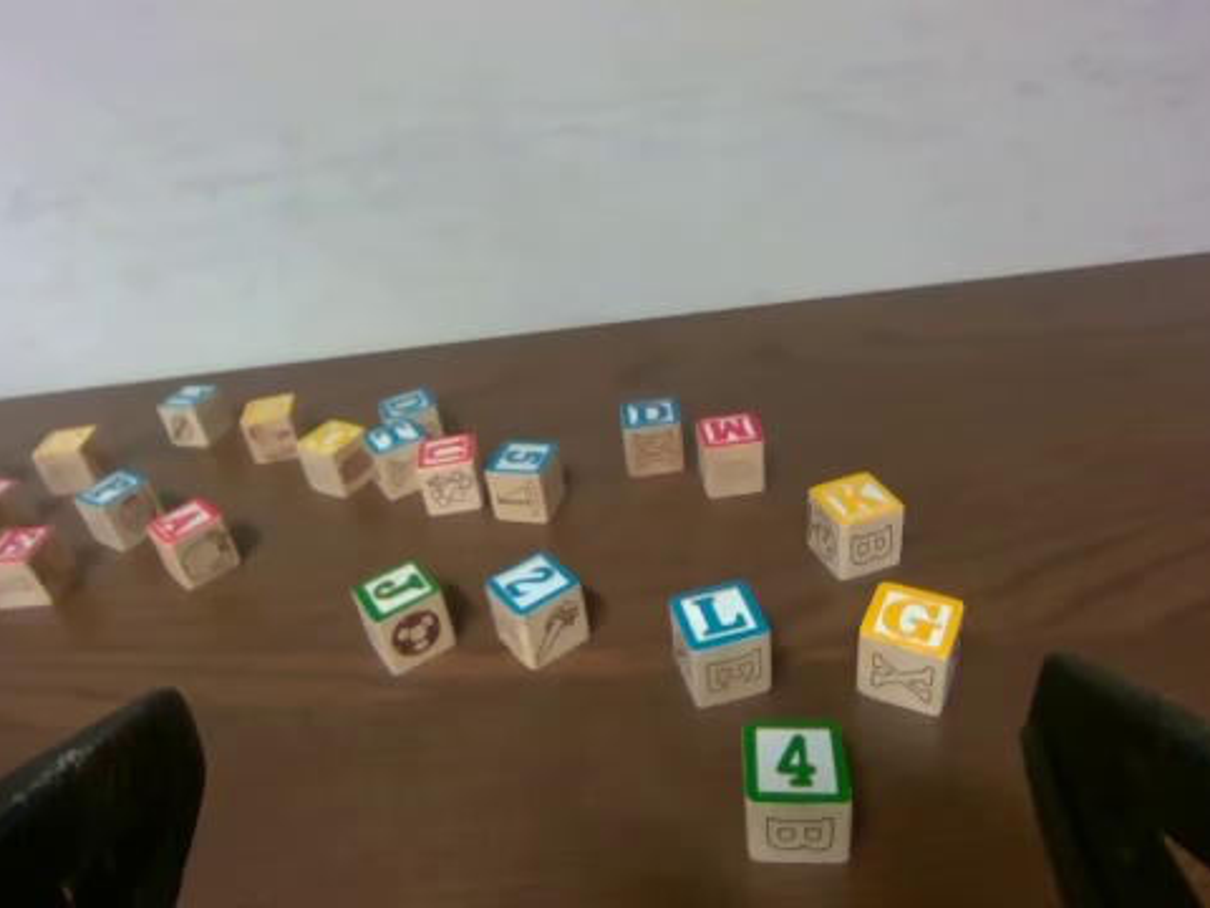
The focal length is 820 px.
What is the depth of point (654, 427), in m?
0.426
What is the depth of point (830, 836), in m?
0.241
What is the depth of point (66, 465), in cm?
49.4
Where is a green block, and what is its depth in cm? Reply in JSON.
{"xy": [402, 583], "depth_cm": 34.2}
